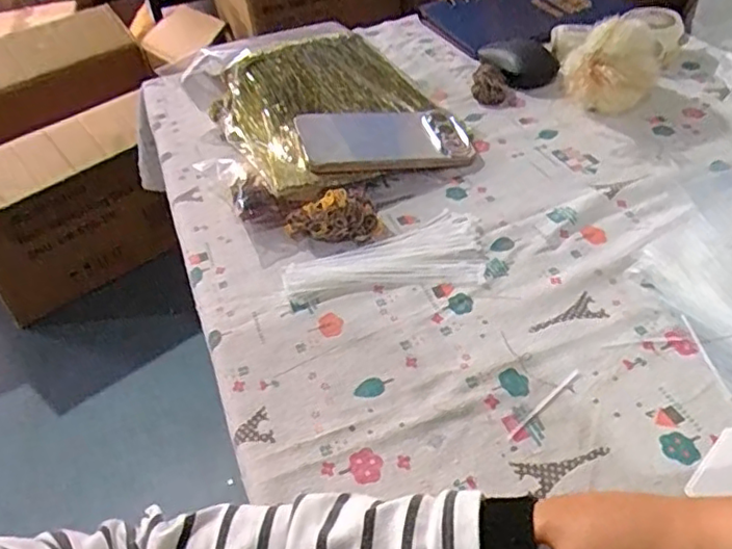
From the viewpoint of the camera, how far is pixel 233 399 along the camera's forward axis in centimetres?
41.6

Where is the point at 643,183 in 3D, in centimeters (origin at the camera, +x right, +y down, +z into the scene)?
(22.7, -7.4, 54.0)

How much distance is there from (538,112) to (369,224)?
0.813 ft

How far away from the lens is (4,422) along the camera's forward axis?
159.0 centimetres

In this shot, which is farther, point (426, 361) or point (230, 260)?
point (230, 260)

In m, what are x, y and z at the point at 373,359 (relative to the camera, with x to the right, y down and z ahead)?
(0.005, 0.055, 0.425)

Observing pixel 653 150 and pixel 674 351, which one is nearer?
pixel 674 351

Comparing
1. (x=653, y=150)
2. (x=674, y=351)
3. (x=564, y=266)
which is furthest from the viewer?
(x=653, y=150)

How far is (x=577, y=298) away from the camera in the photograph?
0.449m

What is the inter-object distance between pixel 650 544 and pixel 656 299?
24.9 cm

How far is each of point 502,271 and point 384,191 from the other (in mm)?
139

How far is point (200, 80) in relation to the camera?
686 millimetres

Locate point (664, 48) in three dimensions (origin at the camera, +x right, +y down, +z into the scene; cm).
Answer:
(31.1, -23.5, 68.6)

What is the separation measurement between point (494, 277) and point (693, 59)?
1.386ft

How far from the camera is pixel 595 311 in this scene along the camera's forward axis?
438 mm

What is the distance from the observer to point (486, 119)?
2.151 ft

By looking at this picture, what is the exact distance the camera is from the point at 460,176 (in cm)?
58.2

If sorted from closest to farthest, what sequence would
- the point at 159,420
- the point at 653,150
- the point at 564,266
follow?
1. the point at 564,266
2. the point at 653,150
3. the point at 159,420

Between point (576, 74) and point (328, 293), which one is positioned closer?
point (328, 293)

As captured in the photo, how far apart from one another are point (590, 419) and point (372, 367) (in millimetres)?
133

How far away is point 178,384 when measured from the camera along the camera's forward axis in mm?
1619

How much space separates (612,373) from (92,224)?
1781mm

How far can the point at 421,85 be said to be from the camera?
2.328ft
